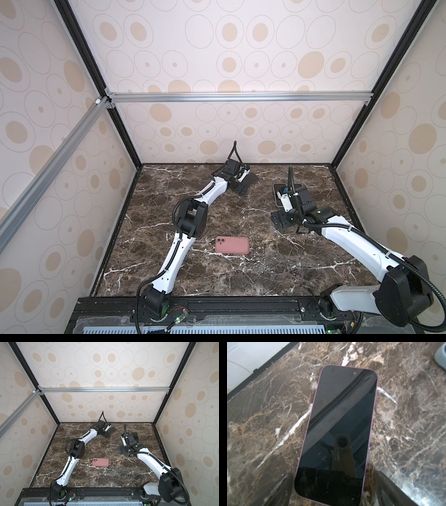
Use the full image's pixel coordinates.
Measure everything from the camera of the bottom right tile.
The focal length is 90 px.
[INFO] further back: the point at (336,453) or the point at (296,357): point at (296,357)
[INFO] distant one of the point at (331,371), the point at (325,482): point at (331,371)
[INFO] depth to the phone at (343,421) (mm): 112
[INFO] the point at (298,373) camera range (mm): 129
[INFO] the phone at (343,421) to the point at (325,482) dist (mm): 66
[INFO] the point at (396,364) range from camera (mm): 124
